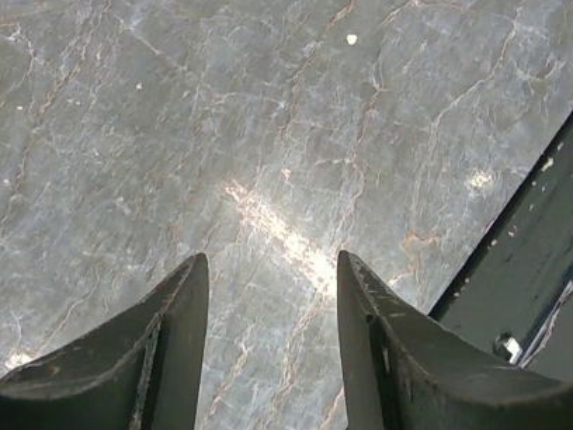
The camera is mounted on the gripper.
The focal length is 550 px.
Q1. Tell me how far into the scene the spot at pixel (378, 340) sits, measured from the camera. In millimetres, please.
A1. The spot at pixel (378, 340) sits about 88 millimetres away.

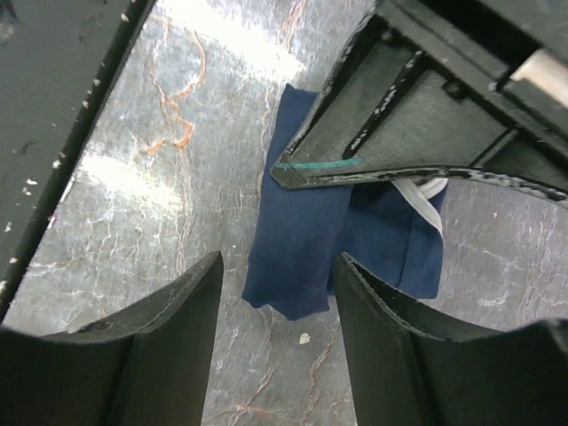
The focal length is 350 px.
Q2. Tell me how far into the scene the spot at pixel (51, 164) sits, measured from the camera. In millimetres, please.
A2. The spot at pixel (51, 164) sits about 166 millimetres away.

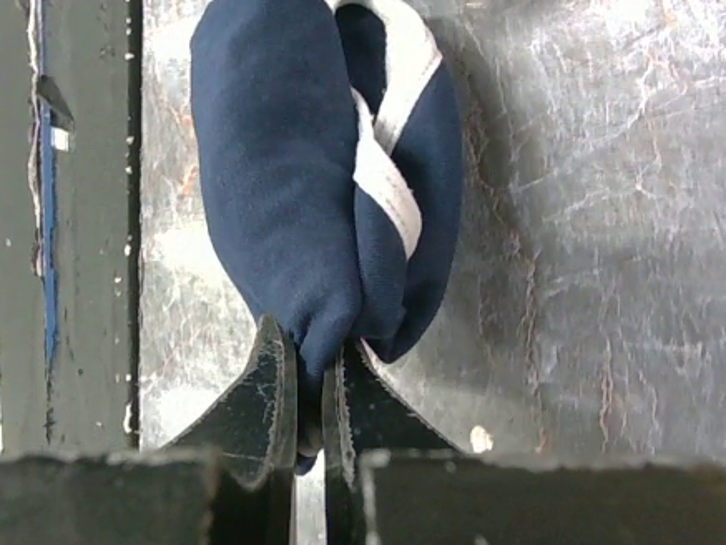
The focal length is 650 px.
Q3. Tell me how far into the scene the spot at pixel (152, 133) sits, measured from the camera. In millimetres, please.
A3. The spot at pixel (152, 133) sits about 242 millimetres away.

